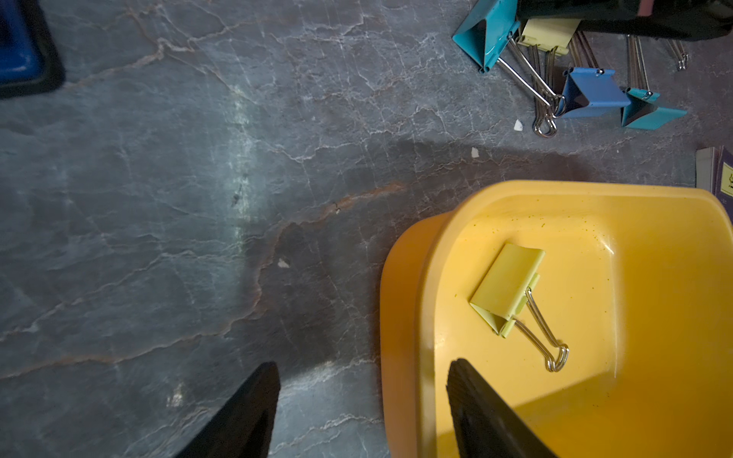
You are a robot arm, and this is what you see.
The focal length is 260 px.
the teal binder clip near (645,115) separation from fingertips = 32 centimeters.
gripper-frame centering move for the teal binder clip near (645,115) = 25 centimeters to the right; 7 centimeters up.
